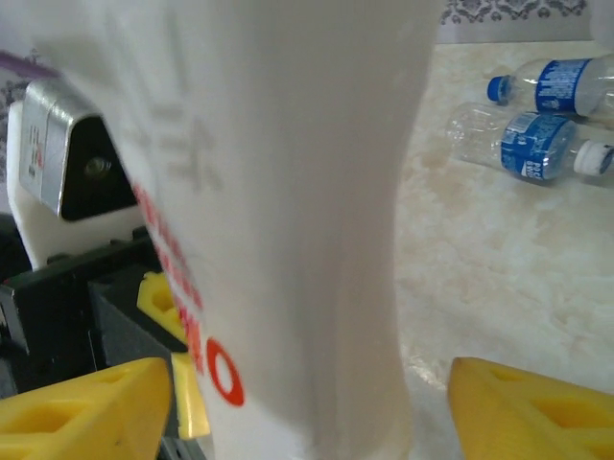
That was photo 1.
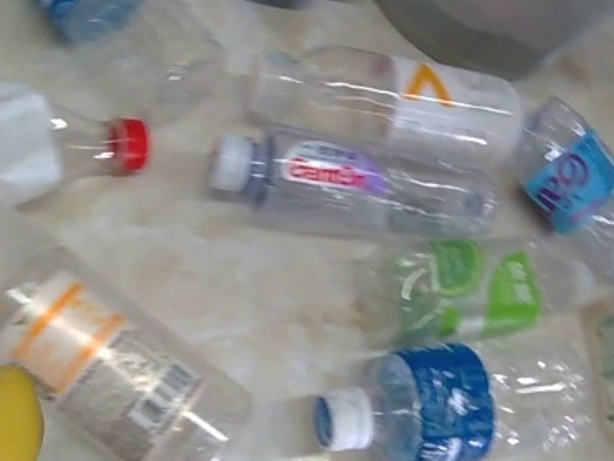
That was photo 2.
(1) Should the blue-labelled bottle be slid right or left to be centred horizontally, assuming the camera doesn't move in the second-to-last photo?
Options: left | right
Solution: left
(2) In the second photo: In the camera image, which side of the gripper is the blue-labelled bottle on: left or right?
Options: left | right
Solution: right
